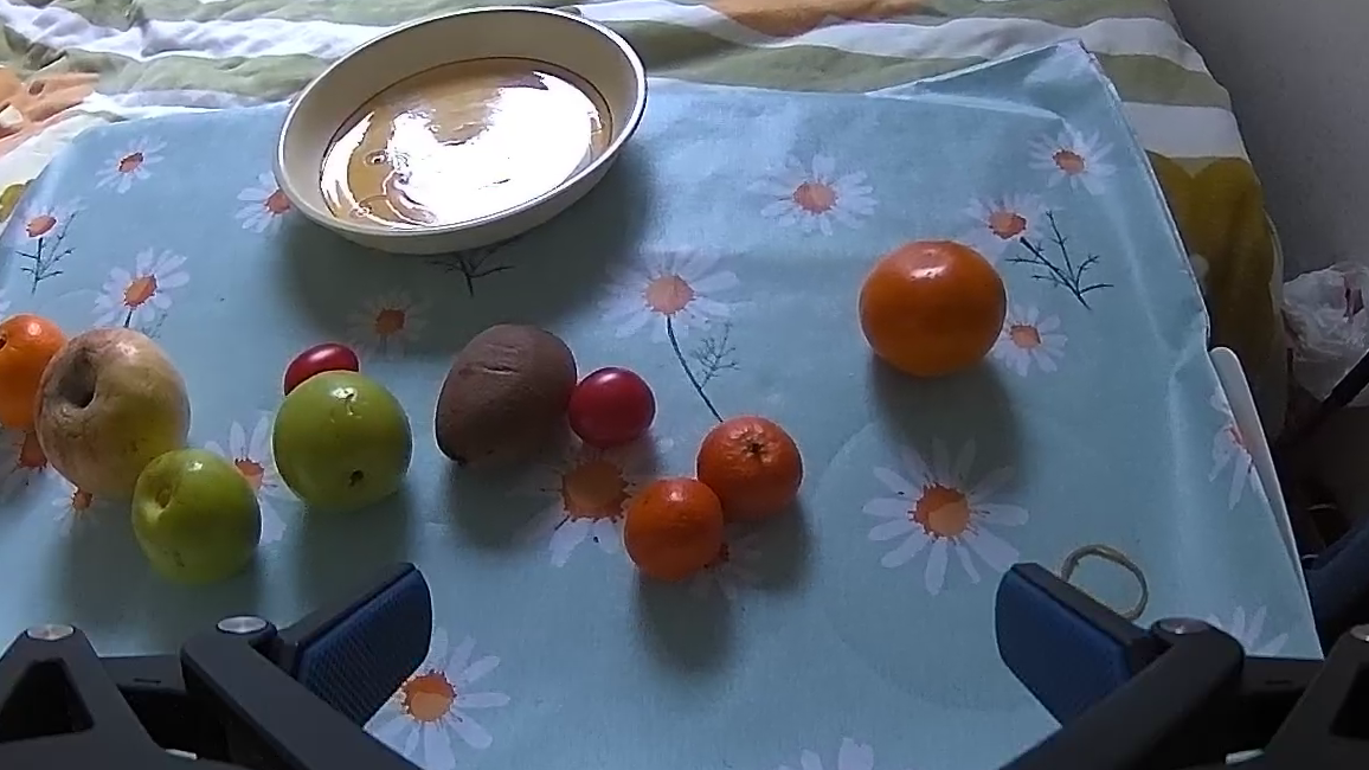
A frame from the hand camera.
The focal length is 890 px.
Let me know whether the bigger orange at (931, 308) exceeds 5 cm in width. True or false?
True
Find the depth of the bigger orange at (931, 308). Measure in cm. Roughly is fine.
Estimated at 34 cm.
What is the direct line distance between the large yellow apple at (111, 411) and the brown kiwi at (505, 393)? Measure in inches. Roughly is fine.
~6 in
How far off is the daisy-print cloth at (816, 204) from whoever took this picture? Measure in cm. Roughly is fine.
44 cm.
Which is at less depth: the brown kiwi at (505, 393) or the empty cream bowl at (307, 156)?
It looks like the brown kiwi is nearer.
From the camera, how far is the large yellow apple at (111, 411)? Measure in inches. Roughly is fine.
Somewhere near 12 in.
